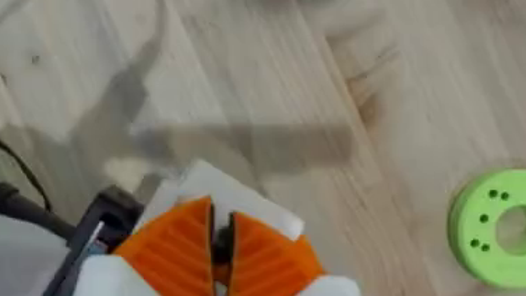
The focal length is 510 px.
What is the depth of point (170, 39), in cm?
37.4
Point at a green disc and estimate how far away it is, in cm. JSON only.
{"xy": [523, 263], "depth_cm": 37.2}
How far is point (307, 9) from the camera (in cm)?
37.3
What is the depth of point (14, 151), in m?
0.380
